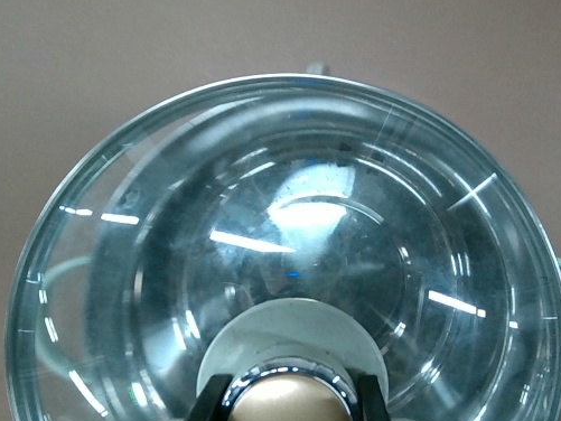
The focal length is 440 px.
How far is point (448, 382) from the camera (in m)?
0.223
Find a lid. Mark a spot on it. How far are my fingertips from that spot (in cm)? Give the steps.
Where the fingertips would meet: at (293, 398), depth ≈ 16.4 cm
Lid: at (253, 190), depth ≈ 24.3 cm
Ahead = object depth − fingertip depth = 24.3 − 16.4 = 7.9 cm
Right of the fingertips ≈ -2.7 cm
Down from the fingertips ≈ -8.7 cm
Distance = √(ahead² + right² + down²) = √(7.9² + (-2.7)² + (-8.7)²) = 12.1 cm
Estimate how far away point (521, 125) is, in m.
0.339
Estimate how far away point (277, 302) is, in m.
0.169
